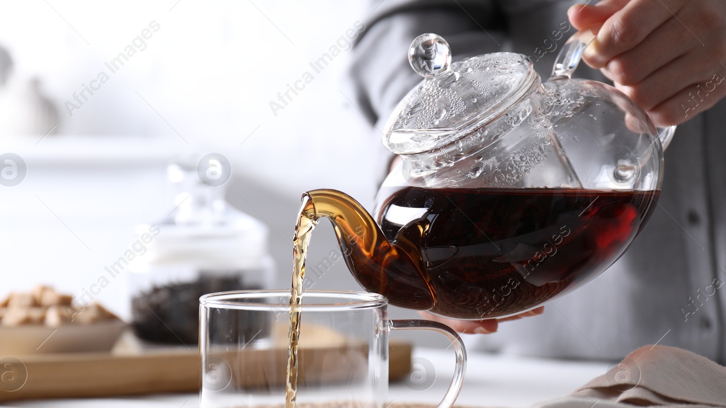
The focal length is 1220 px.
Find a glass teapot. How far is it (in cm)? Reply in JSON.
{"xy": [500, 186], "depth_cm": 57.3}
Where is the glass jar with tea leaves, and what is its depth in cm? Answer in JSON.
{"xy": [195, 261], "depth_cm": 99.2}
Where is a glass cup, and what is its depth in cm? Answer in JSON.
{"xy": [318, 379], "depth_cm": 57.2}
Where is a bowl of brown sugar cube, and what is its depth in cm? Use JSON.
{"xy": [37, 325], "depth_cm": 85.7}
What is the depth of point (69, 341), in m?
0.867
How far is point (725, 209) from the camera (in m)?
0.969
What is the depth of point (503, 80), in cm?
56.9
